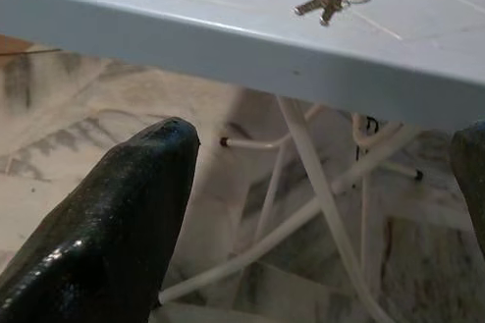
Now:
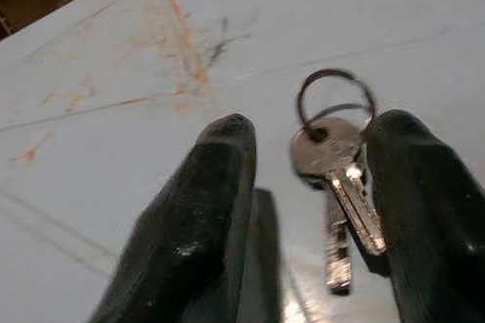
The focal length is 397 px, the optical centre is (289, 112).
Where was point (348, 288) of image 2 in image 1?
out of view
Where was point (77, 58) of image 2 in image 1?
out of view
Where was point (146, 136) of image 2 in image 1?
out of view
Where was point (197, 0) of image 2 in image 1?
out of view
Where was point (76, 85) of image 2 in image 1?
out of view
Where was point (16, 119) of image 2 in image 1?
out of view
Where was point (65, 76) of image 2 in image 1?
out of view
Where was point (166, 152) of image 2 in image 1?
out of view
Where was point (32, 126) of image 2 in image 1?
out of view
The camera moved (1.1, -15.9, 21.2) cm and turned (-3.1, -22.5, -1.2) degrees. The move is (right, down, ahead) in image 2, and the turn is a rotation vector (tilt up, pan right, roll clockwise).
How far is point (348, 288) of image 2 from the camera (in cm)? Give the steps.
In image 1: out of view, so can't triangulate
Depth ≈ 9.1 cm
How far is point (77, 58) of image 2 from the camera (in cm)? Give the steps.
In image 1: out of view, so can't triangulate
Depth ≈ 18.0 cm
